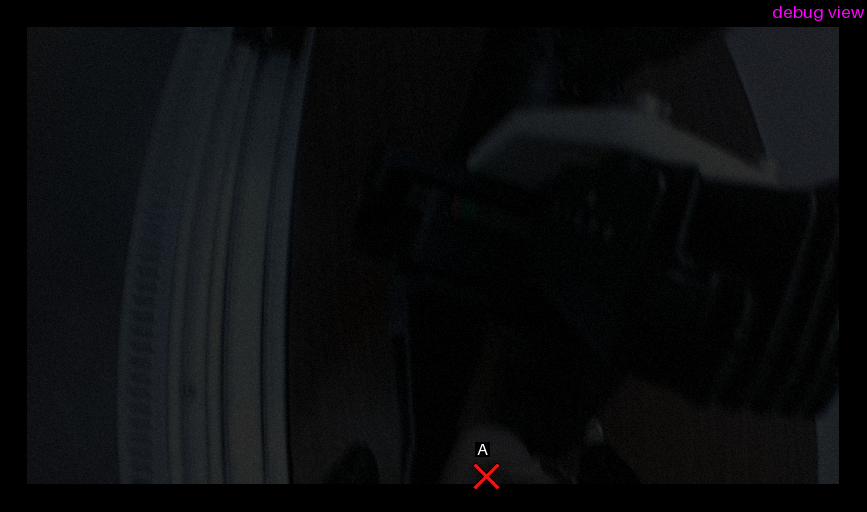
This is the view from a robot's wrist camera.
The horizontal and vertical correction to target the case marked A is 2 mm to the right and 12 mm down.
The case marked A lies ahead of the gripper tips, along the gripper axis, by 6 mm.
